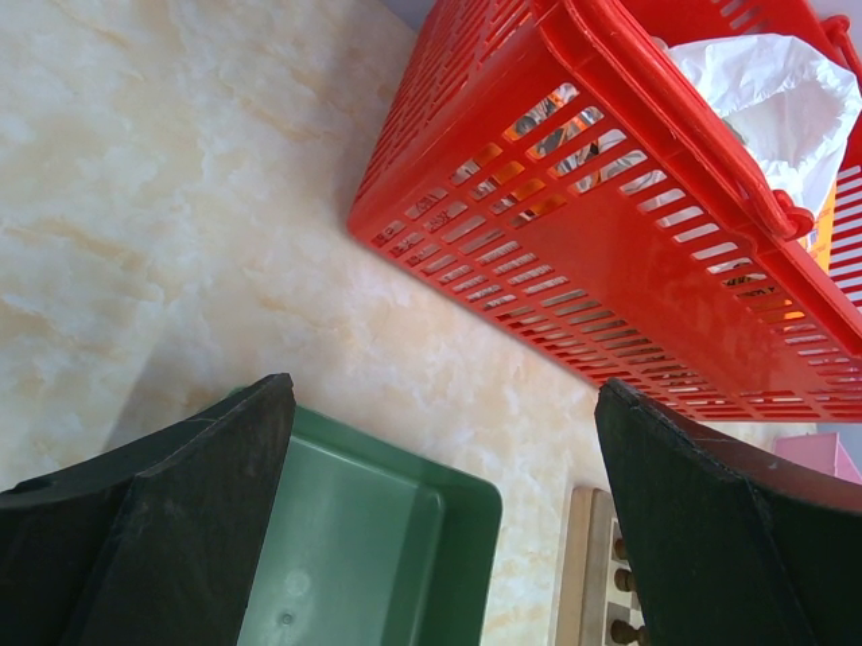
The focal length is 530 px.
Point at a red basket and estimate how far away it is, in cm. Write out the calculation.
Position in the image: (690, 296)
Edges: (353, 210), (800, 210)
Size in pixels = 800 − 353 = 447 px
Real size ≈ 24.6 cm
Distance from the camera = focal length × real size ÷ size in pixels = 530 × 24.6 ÷ 447 = 29.2 cm
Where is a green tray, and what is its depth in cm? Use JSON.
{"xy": [379, 552], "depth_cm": 32.9}
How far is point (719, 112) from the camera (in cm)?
31.1
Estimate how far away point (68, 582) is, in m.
0.063
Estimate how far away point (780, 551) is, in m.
0.066
